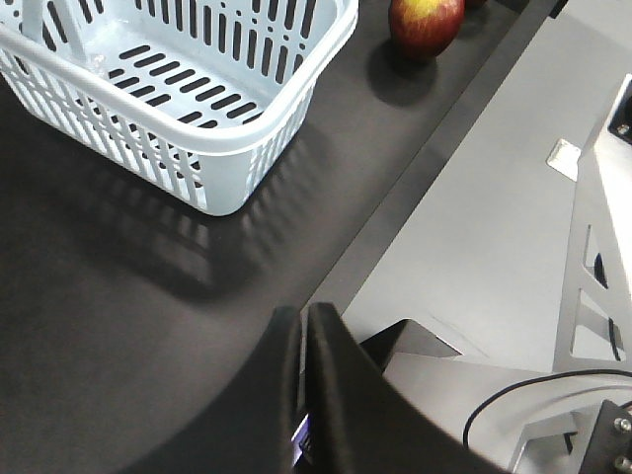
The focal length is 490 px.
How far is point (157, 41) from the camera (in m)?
0.491
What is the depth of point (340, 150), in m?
0.470
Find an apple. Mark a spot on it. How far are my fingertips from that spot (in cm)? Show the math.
Where the fingertips would meet: pixel (306, 342), depth ~ 12.0 cm
Apple: pixel (427, 22), depth ~ 48.2 cm
Forward = object depth - fingertip depth = 48.2 - 12.0 = 36.2 cm
Right of the fingertips ~ 11.8 cm
Down from the fingertips ~ -22.3 cm
Distance = sqrt(forward**2 + right**2 + down**2) = sqrt(36.2**2 + 11.8**2 + (-22.3)**2) = 44.1 cm
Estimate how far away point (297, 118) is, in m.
0.426
